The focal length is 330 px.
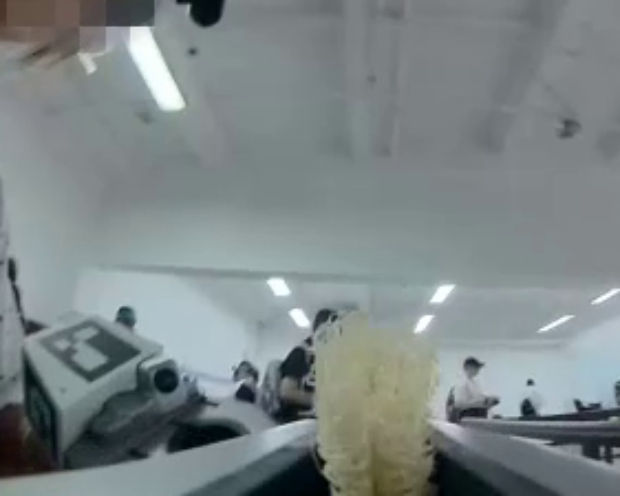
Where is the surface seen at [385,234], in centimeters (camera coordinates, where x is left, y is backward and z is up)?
(-66.5, -293.2, 12.1)

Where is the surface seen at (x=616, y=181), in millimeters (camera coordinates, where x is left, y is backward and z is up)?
(-3412, -2794, 805)

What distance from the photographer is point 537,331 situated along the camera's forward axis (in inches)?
191.54

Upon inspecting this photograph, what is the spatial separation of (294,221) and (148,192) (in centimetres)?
157.8

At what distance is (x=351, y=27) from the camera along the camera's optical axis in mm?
2045

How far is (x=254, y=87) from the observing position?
2668mm

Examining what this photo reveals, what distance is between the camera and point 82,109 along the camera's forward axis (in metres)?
2.730

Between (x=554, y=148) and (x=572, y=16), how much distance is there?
1.550 m

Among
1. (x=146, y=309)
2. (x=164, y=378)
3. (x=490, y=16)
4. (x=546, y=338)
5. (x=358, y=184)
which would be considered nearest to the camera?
(x=164, y=378)

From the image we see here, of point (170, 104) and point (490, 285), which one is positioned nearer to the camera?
point (170, 104)

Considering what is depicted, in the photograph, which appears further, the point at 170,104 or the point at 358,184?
the point at 358,184

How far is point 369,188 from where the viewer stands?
3102 millimetres

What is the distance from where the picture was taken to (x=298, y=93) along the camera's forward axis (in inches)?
106.81

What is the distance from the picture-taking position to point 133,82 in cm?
253.9

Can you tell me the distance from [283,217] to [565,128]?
242.4 centimetres

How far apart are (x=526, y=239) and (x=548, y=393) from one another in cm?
368.5

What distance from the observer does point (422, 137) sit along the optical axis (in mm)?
3083

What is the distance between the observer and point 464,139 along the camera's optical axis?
3.066m

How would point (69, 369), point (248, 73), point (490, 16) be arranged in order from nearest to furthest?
point (69, 369)
point (490, 16)
point (248, 73)

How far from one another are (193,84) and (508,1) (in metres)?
2.468

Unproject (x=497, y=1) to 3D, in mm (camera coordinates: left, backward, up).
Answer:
(-1263, -1857, 1814)

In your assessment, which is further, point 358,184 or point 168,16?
point 358,184

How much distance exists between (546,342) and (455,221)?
12.527 feet
